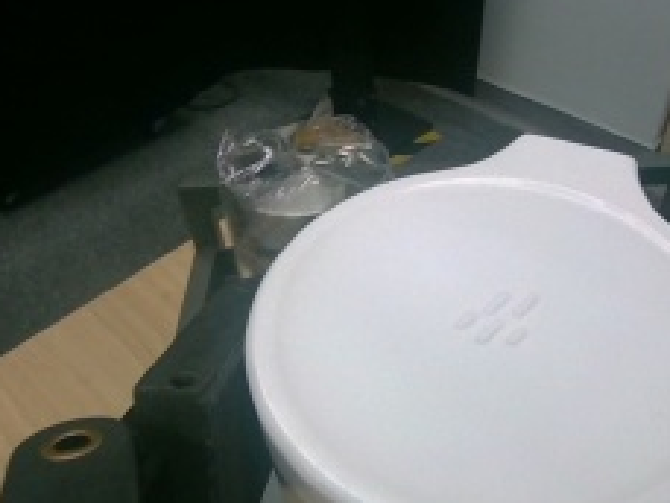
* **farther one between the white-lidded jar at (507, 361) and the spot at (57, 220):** spot at (57, 220)
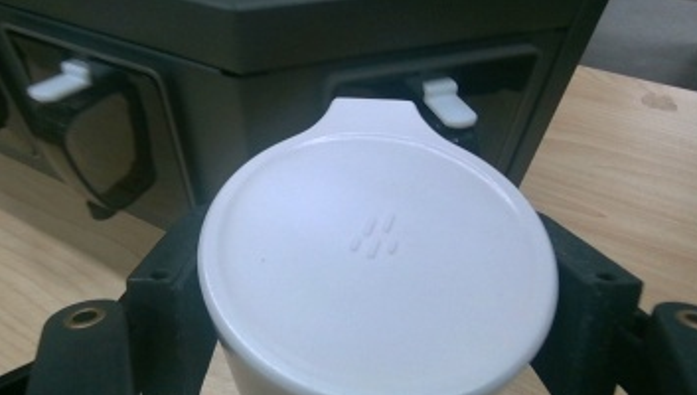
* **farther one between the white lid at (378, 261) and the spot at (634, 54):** spot at (634, 54)
